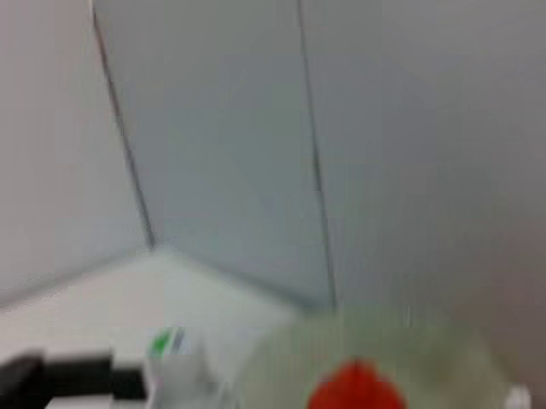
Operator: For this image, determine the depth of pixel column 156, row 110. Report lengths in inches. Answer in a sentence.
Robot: Pixel column 156, row 110 appears at a camera distance of 28.8 in.
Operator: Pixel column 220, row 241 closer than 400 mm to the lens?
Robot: no
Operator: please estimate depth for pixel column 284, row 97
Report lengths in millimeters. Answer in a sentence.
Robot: The depth of pixel column 284, row 97 is 541 mm.
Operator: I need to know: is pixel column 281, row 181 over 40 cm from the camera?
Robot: yes
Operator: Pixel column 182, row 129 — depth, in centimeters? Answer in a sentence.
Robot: Pixel column 182, row 129 lies at roughly 70.0 cm from the camera.
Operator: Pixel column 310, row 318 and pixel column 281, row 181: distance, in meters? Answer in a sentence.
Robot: The vector from pixel column 310, row 318 to pixel column 281, row 181 has a length of 0.161 m.
